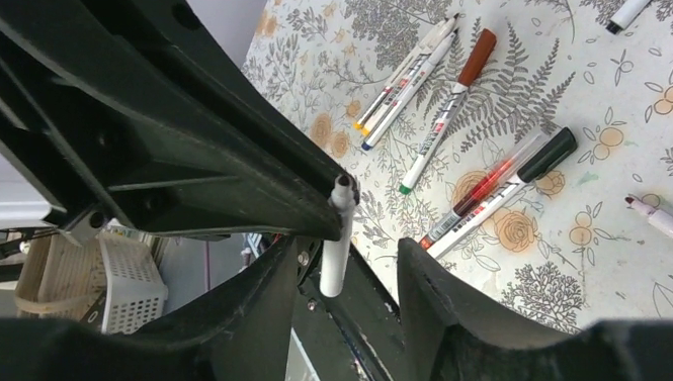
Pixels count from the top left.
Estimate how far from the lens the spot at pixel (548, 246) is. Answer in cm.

About 27.2 centimeters.

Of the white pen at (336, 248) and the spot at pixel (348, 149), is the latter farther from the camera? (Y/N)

Y

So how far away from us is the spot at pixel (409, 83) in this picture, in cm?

I'd say 37.4 centimeters.

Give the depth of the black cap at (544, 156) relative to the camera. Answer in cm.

27.0 centimeters, roughly.

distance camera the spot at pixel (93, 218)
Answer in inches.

It's about 6.4 inches away.

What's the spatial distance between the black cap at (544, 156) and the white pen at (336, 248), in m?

0.180 meters

